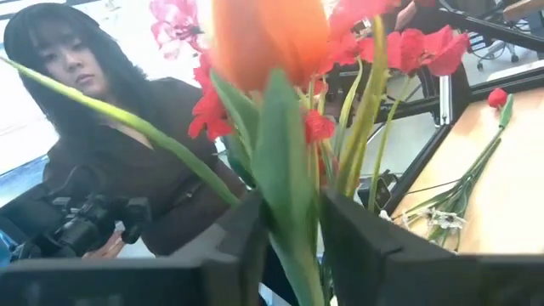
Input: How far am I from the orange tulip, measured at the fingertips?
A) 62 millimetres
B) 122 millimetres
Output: A) 62 millimetres
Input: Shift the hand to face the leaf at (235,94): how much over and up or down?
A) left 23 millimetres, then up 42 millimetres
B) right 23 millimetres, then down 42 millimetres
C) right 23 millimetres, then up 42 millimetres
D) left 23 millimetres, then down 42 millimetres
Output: A) left 23 millimetres, then up 42 millimetres
